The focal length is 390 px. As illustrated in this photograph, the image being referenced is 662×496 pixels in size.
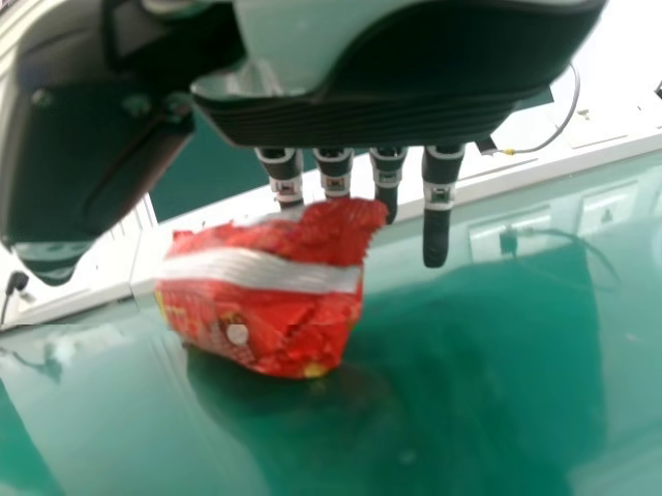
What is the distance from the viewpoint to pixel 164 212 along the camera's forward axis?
1.964 ft

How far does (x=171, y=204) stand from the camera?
1.943ft
